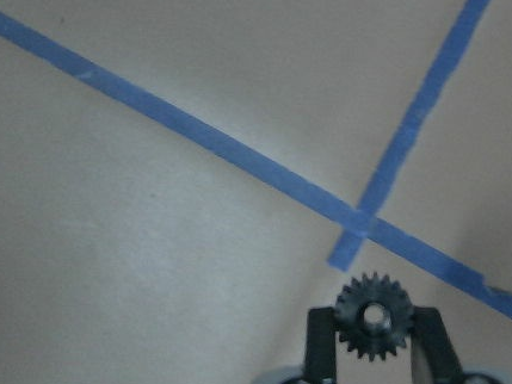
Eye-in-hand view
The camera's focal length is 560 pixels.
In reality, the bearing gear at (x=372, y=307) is 2.0 centimetres wide.
